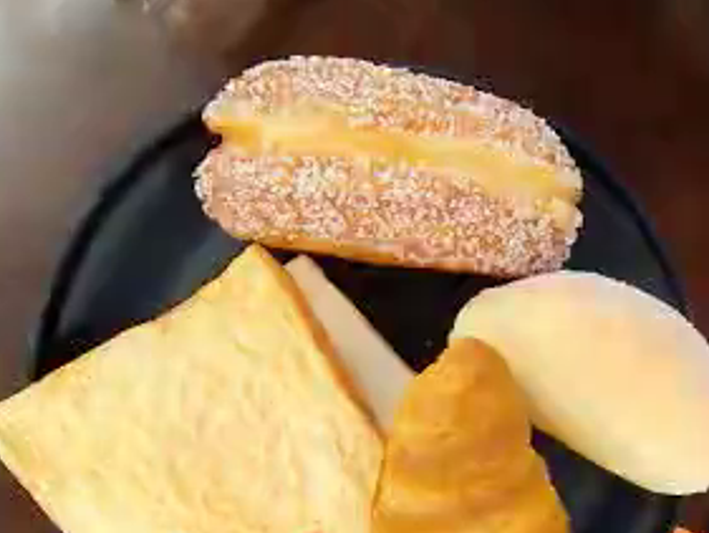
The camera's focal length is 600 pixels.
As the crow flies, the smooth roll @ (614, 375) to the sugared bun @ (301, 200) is twelve centimetres.
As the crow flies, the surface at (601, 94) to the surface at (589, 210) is six centimetres.
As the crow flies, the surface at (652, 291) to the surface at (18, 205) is twenty-six centimetres.
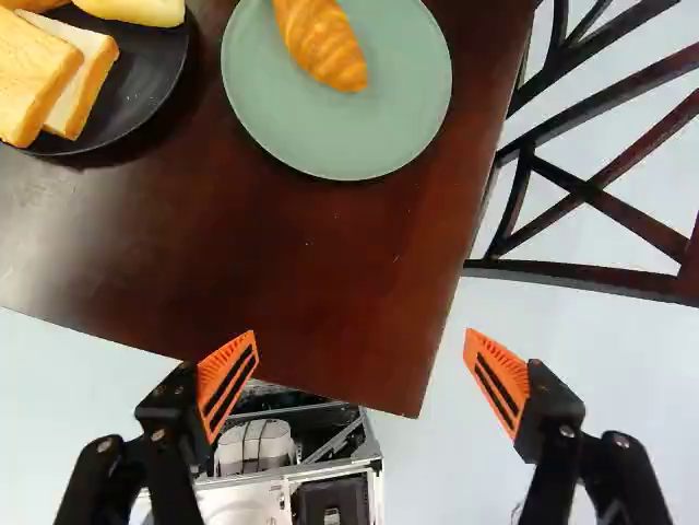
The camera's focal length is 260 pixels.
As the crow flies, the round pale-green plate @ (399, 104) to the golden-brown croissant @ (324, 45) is ten centimetres.
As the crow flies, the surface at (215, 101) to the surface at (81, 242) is twenty-one centimetres.
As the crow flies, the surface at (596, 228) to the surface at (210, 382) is one hundred fifty-five centimetres.
